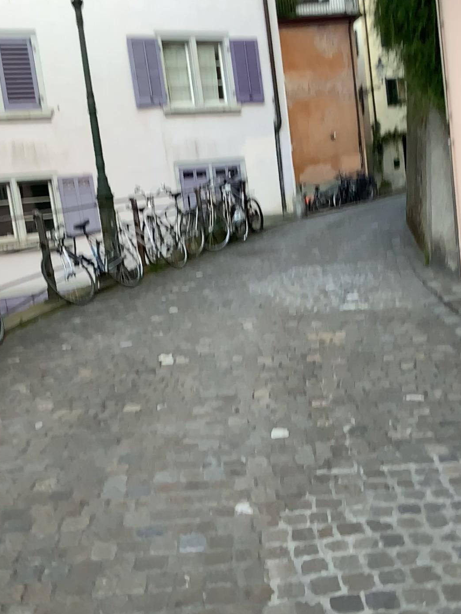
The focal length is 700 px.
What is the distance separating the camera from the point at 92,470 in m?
3.08

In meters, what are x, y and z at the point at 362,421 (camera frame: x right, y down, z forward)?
(0.64, 0.55, 3.37)

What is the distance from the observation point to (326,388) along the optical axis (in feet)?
12.8

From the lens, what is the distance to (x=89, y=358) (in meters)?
4.91

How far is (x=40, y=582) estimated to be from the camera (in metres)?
2.28

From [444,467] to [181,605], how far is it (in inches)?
49.0

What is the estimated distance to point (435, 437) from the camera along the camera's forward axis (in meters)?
3.10

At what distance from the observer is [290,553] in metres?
2.33

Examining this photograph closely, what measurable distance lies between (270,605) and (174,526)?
1.89ft

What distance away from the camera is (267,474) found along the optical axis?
2923 mm

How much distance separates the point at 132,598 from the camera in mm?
2168

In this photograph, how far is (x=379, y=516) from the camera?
249 centimetres

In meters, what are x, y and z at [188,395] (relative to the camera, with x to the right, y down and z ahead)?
(-0.24, 0.50, 4.01)

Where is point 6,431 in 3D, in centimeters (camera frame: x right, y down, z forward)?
(-114, 63, 362)

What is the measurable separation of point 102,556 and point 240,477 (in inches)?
28.0
